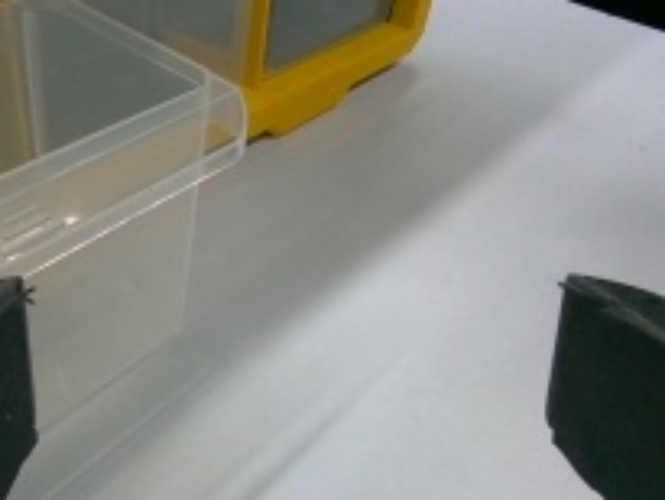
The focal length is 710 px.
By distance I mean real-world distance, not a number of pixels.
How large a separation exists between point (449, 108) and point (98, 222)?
0.943 ft

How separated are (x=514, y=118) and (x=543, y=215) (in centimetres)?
8.6

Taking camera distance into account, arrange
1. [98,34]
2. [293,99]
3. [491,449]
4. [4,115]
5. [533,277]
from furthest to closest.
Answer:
[293,99] → [533,277] → [491,449] → [4,115] → [98,34]

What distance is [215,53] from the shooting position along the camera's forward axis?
0.945 ft

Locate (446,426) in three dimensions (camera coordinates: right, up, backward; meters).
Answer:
(0.034, -0.055, -0.223)

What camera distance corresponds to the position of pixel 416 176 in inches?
13.00

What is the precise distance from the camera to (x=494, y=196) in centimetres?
32.9

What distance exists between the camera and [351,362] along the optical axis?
236 millimetres

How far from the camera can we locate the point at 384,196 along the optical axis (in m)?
0.31

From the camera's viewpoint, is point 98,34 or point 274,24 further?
point 274,24

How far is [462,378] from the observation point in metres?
0.24

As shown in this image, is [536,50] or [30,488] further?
[536,50]

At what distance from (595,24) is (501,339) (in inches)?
13.25

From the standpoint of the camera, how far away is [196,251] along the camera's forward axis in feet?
0.87

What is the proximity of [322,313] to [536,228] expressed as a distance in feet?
0.38

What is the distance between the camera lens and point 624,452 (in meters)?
0.09

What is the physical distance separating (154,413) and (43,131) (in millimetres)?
90

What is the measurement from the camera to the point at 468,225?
0.31 m

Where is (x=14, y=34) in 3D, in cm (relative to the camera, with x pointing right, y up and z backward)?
(-8.5, 5.8, -18.0)

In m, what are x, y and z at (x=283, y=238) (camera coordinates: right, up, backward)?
(-0.020, 0.004, -0.279)

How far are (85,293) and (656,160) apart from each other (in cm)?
31.6

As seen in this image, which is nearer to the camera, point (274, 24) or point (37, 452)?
point (37, 452)

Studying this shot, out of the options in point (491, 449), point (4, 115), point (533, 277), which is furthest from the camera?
point (533, 277)
